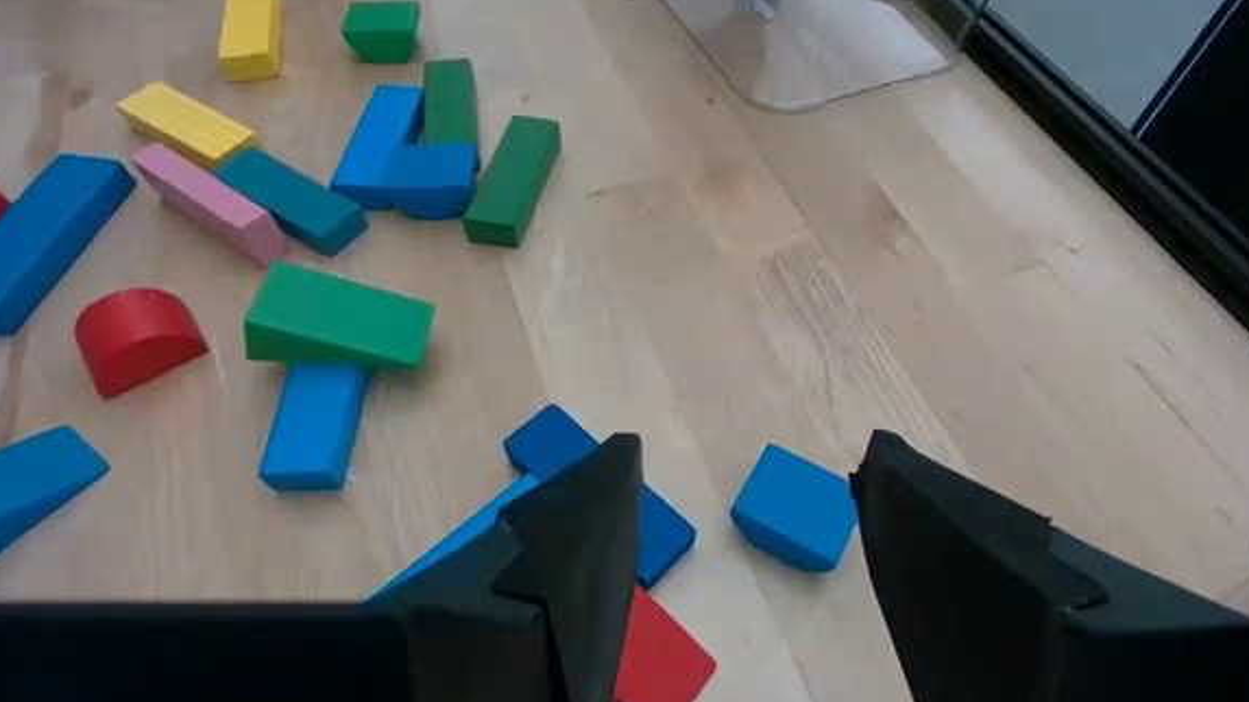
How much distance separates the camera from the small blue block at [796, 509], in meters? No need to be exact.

0.23 m or so.

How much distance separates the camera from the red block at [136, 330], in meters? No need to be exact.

0.26 m or so.

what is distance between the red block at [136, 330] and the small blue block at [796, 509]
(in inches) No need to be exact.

Estimated: 10 in.

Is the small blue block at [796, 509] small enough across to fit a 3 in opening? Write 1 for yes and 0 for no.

1

